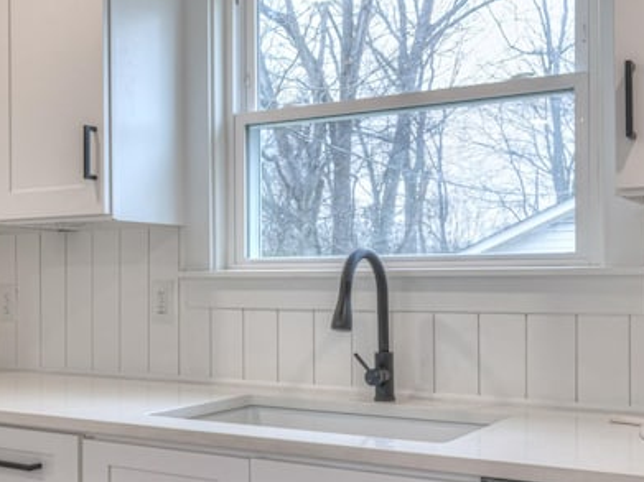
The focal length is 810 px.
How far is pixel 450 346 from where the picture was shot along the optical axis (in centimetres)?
189

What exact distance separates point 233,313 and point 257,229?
0.84ft

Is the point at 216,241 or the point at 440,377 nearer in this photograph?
the point at 440,377

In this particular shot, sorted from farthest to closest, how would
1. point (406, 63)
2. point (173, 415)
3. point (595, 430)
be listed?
1. point (406, 63)
2. point (173, 415)
3. point (595, 430)

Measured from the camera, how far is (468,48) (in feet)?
6.65

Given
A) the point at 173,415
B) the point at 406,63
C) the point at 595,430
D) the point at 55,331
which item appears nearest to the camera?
the point at 595,430

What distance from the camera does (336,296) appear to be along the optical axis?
2060 millimetres

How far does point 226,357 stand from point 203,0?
101 centimetres

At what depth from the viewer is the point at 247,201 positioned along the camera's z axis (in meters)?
2.32

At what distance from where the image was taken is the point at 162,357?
234cm

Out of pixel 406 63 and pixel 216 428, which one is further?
pixel 406 63

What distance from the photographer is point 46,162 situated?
2184 millimetres

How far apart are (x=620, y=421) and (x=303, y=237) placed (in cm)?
101

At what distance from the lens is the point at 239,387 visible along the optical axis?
2.15 meters

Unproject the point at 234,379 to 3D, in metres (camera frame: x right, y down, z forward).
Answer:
(-0.24, 0.38, 2.21)

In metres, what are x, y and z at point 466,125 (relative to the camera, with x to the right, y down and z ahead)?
(0.36, -0.29, 2.01)

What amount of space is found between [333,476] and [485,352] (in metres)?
0.61

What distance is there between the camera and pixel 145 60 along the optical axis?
222cm

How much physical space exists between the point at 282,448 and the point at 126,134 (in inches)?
41.7

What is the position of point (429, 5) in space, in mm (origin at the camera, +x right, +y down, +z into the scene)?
(275, -601, 2092)

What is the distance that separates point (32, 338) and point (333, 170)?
3.78ft

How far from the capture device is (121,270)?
7.97 ft
